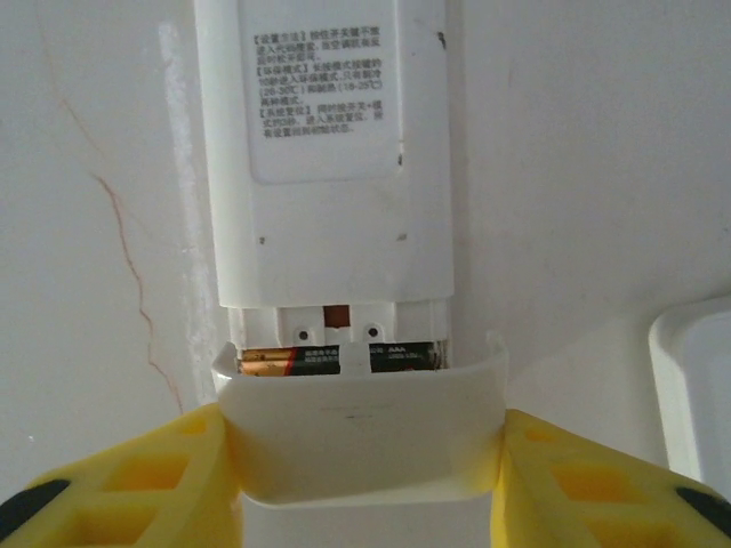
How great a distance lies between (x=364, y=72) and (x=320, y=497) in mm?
84

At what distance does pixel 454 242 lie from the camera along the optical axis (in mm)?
111

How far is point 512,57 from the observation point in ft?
0.348

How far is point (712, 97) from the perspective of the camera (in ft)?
0.348

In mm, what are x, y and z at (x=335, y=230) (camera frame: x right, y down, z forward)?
(-6, -9, 94)

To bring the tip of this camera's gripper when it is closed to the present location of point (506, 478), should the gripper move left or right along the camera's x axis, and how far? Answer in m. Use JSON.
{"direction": "right", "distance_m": 0.020}

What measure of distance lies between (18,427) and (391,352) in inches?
4.06

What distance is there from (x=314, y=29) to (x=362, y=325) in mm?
62

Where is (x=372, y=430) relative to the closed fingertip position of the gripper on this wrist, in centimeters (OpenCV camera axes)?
(0.0, -0.5, -1.2)

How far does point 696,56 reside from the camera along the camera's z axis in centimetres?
10.5

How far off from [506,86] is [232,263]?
0.076 m

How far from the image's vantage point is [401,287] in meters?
0.096

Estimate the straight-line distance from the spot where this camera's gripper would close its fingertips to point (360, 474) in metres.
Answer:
0.012

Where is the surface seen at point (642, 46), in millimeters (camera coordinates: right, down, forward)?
(66, -54, 105)

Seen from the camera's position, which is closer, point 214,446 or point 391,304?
point 214,446

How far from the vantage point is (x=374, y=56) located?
9.0 centimetres

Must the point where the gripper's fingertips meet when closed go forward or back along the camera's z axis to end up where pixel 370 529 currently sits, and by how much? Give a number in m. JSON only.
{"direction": "forward", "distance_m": 0.026}

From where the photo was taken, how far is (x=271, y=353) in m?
0.101

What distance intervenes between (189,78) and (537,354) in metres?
0.110

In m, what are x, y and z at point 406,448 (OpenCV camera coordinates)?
(0.008, 0.032, 0.082)

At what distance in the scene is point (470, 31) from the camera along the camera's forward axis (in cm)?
10.5

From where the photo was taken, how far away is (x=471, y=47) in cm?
10.6

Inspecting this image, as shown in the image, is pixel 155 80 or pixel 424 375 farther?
pixel 155 80

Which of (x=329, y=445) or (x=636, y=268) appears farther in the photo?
(x=636, y=268)

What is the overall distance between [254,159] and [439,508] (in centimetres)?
10.0
